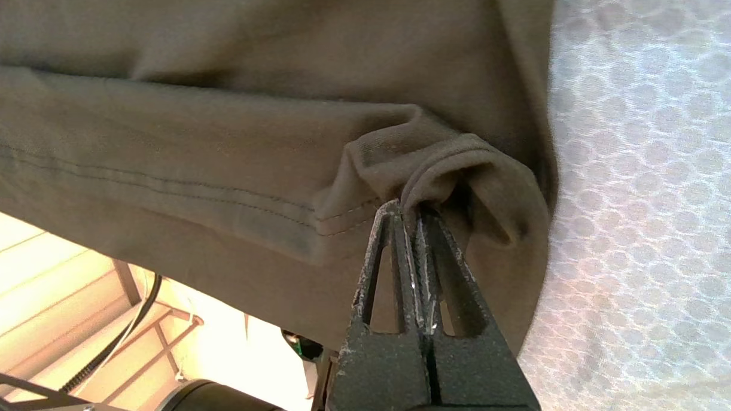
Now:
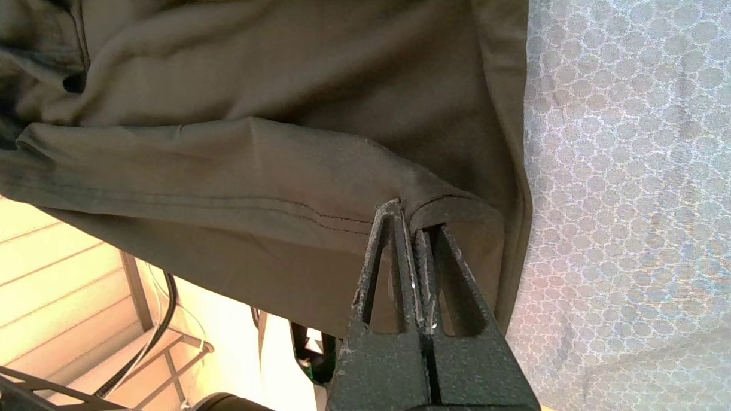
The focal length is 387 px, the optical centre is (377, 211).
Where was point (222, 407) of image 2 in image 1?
[198, 396]
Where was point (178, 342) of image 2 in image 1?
[167, 315]
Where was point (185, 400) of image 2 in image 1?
[179, 371]
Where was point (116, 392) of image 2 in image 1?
[105, 367]
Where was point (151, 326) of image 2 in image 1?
[139, 300]
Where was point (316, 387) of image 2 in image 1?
[305, 362]
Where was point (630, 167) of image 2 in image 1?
[714, 126]
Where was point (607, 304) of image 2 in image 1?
[655, 318]
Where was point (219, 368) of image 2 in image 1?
[209, 341]
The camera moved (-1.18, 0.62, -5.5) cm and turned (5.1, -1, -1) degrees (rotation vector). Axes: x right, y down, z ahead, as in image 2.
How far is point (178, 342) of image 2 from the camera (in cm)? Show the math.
In image 1: (167, 315)
Lens distortion: small
With the camera's turn undone = (167, 315) rotated by (-5.1, 1, 1) degrees = (168, 348)
Disparity in x = 168 − 178 = -10 px
Pixels from centre = 168 − 377 = -209 px
Depth = (focal length × move right − pixels from centre × move ahead) ÷ disparity = (387 × (-1.18) − (-209) × (-5.5)) ÷ (-10) = (-456.66 − 1149.5) ÷ (-10) = -1606.16 ÷ (-10) = 160.6 cm
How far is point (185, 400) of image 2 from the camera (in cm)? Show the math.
In image 1: (179, 371)
Lens distortion: small
With the camera's turn undone = (179, 371) rotated by (-5.1, 1, 1) degrees = (176, 408)
Disparity in x = 176 − 185 = -9 px, too small to triangulate
Estimated depth ≈ 168.4 cm
